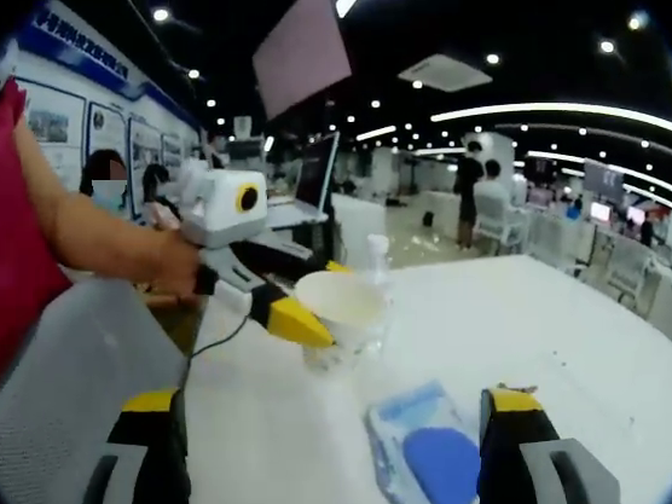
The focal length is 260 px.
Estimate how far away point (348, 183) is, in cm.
508.5
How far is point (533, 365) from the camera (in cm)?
31.3
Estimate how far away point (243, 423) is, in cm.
26.0
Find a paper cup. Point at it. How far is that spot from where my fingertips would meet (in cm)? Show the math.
Where the fingertips would meet: pixel (351, 386), depth ≈ 12.8 cm
Paper cup: pixel (347, 305), depth ≈ 20.5 cm
Forward = object depth − fingertip depth = 20.5 − 12.8 = 7.7 cm
Right of the fingertips ≈ 0.2 cm
Down from the fingertips ≈ -3.6 cm
Straight-line distance = √(forward² + right² + down²) = √(7.7² + 0.2² + (-3.6)²) = 8.5 cm
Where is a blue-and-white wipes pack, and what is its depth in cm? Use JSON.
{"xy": [426, 452], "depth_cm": 20.9}
